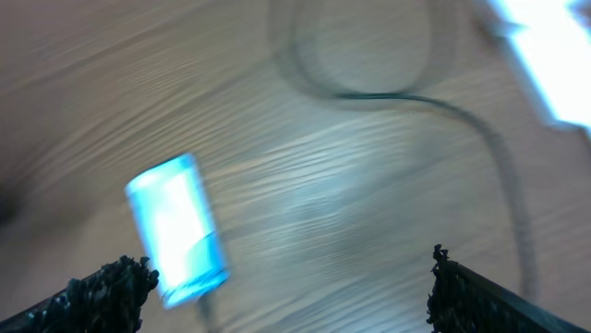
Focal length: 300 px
Is the phone more than 4.6 inches wide, edge to edge? Write 1 for yes and 0 for no.

0

Compute the real length of the phone. (in inches)

Approximately 6.4 inches.

